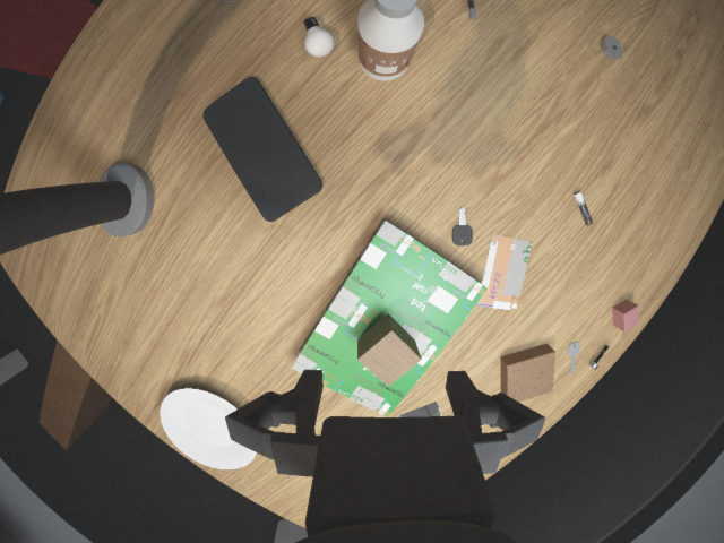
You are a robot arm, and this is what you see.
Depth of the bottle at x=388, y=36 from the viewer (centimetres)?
Maybe 21.8 centimetres.

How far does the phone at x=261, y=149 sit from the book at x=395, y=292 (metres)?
Just about 0.206 metres.

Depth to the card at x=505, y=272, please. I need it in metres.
0.372 metres.

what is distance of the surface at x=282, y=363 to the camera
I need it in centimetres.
About 39.9 centimetres.

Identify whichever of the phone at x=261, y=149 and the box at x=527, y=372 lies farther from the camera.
The box is the more distant one.

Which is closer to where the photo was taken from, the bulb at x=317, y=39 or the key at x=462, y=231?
The bulb is closer to the camera.

